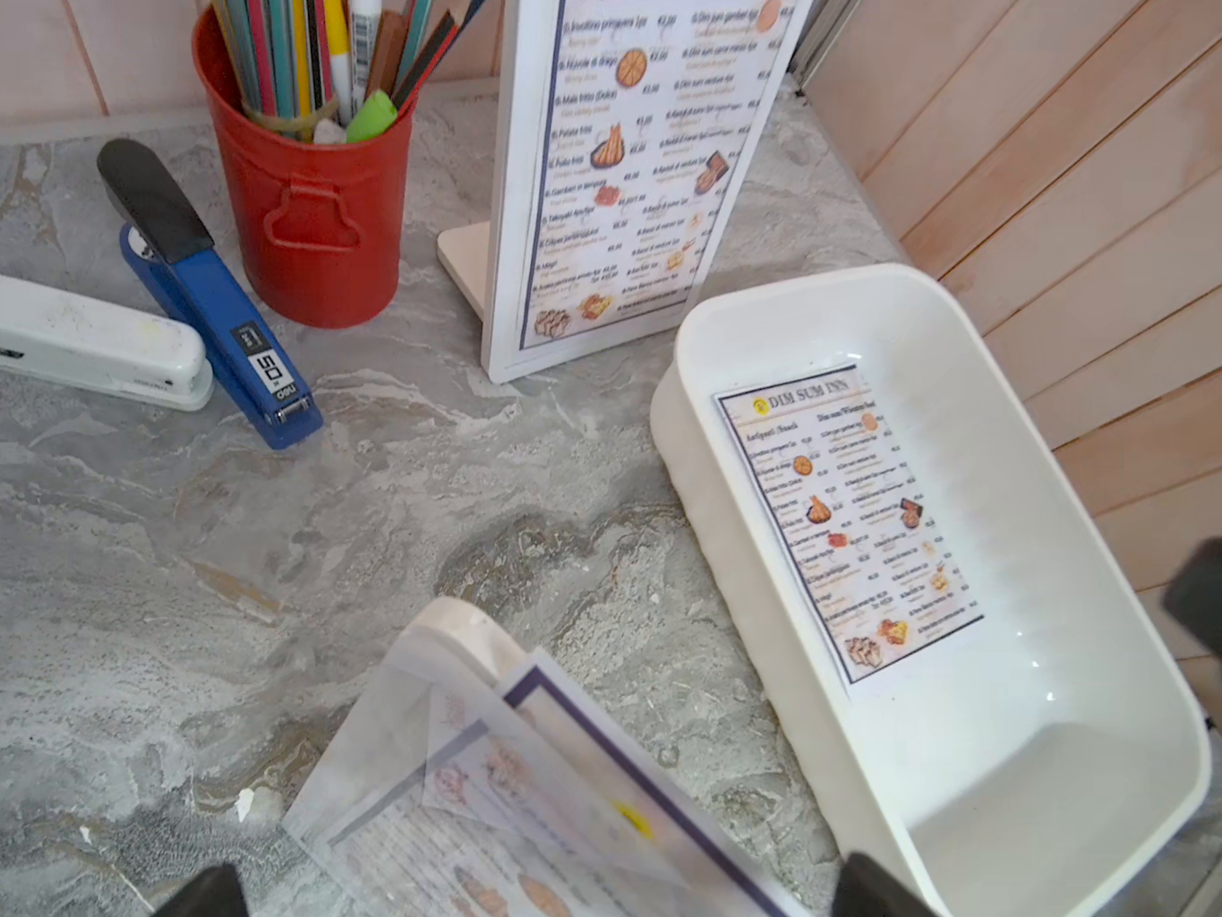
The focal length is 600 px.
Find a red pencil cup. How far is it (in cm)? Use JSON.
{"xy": [314, 201], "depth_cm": 27.2}
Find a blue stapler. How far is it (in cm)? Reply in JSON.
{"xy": [166, 242], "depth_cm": 28.7}
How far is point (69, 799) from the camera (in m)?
0.255
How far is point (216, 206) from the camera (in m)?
0.359
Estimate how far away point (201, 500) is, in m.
0.305
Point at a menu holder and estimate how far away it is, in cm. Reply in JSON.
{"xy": [636, 81], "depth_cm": 27.0}
